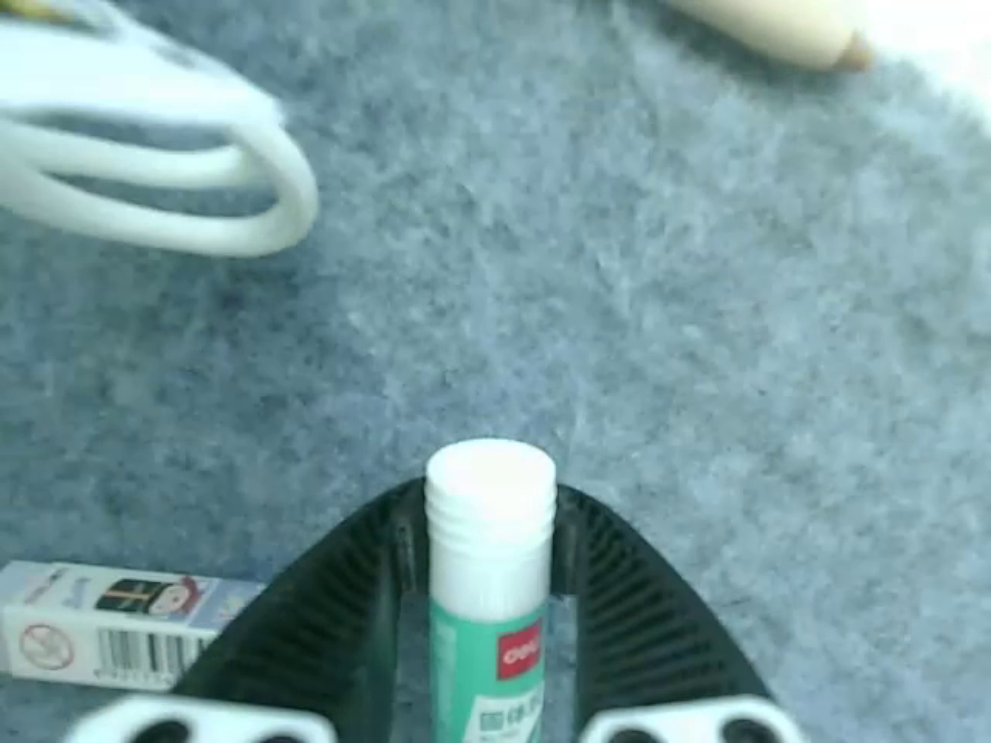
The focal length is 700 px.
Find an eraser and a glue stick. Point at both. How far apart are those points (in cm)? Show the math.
Eraser: at (107, 623), depth ≈ 12.7 cm
Glue stick: at (493, 542), depth ≈ 11.0 cm
Difference across the image ≈ 7.3 cm
Depth difference = 12.7 - 11.0 = 1.7 cm
Straight-line distance = √(difference across the image² + depth difference²) = √(7.3² + 1.7²) = 7.5 cm
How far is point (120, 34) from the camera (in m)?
0.12
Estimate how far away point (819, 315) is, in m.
0.13
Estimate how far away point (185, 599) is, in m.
0.13
